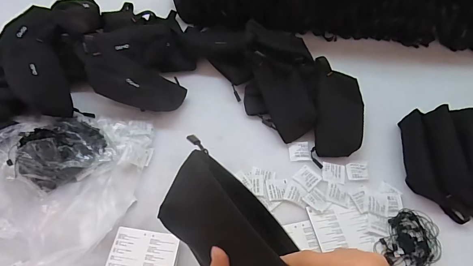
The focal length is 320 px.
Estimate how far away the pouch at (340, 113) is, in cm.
62.6
